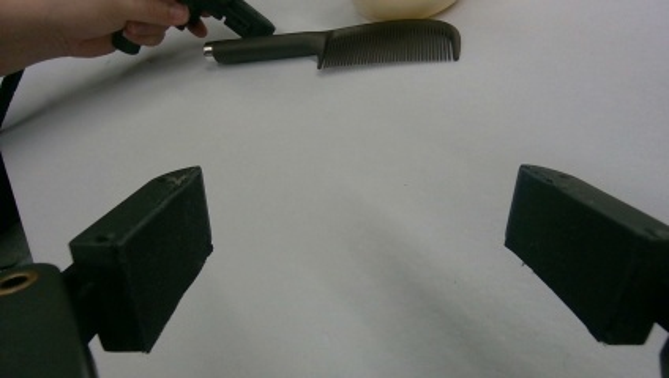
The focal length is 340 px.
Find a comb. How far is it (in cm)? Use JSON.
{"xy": [396, 41], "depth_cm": 26.2}
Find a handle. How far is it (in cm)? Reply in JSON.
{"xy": [295, 44], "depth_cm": 28.5}
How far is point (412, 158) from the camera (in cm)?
19.9
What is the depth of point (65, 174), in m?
0.278
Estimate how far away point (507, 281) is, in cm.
14.5
